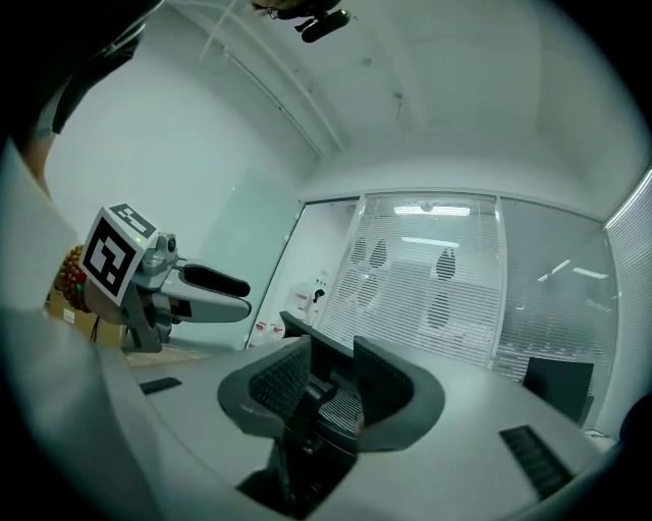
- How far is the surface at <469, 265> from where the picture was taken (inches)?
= 34.2
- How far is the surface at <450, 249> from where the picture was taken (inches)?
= 38.6
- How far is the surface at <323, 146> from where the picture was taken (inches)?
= 91.3
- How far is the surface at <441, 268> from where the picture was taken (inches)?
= 38.5
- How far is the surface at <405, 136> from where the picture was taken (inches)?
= 64.4
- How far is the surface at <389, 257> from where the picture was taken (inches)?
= 48.5
